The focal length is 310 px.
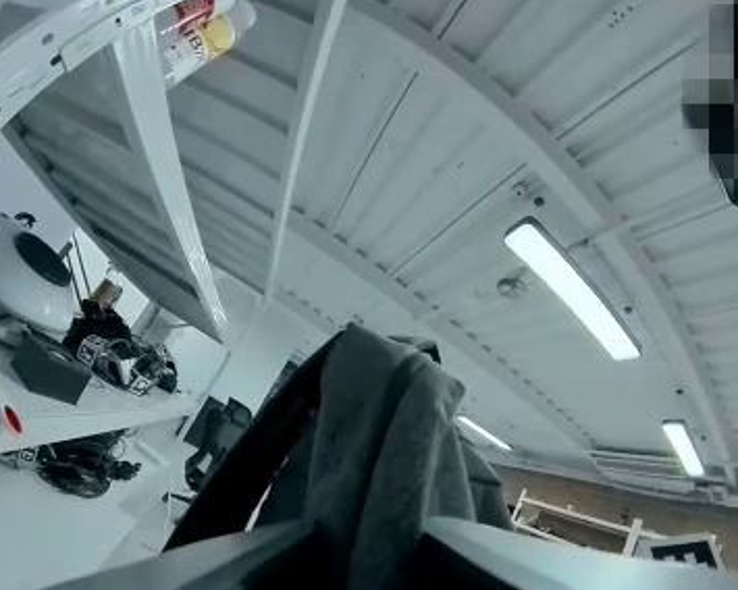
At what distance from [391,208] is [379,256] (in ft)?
2.115

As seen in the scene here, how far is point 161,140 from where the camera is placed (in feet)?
1.153

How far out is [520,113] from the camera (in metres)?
1.310

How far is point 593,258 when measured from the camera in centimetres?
173.3

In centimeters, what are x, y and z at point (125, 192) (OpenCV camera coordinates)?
(-47.0, -22.8, 53.6)

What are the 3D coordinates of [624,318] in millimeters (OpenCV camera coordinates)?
(1804, 75, 1888)

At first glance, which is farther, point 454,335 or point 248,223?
point 454,335

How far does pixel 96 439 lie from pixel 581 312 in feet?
7.874

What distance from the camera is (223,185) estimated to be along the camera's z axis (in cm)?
115.8

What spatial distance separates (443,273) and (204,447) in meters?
2.429

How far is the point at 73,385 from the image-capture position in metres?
0.429

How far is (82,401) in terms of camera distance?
1.549ft

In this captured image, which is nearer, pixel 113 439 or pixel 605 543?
pixel 113 439

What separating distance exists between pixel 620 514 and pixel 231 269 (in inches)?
208.45

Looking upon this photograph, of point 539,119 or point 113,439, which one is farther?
point 539,119

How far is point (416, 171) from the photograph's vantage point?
78.31 inches

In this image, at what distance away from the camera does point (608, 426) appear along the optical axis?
3095mm

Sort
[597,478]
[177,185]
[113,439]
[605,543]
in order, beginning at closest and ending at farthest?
1. [177,185]
2. [113,439]
3. [605,543]
4. [597,478]

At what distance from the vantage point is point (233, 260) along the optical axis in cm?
173.2

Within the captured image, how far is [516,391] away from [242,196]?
3.409 m

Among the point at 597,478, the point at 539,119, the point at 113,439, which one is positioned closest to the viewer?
the point at 113,439

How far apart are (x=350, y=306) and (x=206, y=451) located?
94.09 inches

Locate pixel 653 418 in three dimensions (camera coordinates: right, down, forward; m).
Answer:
(2.971, 1.084, 2.407)
